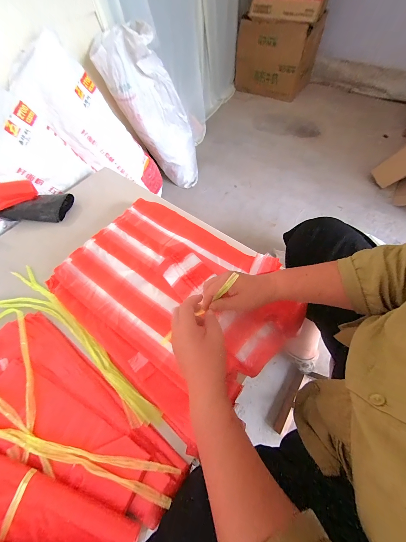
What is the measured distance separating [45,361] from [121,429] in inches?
8.24

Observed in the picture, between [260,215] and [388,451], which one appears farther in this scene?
[260,215]

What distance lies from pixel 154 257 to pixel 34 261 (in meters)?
0.40

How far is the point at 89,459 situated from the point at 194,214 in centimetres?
109.8

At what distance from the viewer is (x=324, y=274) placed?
353 millimetres

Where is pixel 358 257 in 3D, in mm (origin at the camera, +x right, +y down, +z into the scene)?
(261, -23, 345)

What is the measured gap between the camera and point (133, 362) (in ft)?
1.33

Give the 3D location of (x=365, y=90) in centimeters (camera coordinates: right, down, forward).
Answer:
(129.5, -143.9, 164.5)

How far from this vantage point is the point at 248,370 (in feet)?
1.28

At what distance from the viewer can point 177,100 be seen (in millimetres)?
1008

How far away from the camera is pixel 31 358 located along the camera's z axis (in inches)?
16.59

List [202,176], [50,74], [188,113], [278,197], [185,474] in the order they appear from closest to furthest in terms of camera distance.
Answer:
[185,474]
[50,74]
[278,197]
[202,176]
[188,113]

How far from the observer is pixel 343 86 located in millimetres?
1725

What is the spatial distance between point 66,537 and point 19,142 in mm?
927

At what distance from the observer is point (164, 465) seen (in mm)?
331

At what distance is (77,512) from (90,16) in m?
1.50

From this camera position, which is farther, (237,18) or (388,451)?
(237,18)

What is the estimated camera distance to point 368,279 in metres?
0.32

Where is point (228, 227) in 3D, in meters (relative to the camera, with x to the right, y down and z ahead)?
(0.144, -0.247, 1.174)

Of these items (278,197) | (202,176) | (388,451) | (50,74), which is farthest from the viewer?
(202,176)

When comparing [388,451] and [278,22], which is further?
[278,22]

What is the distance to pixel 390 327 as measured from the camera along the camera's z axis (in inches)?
10.55

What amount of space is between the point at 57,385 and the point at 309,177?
151.9 centimetres
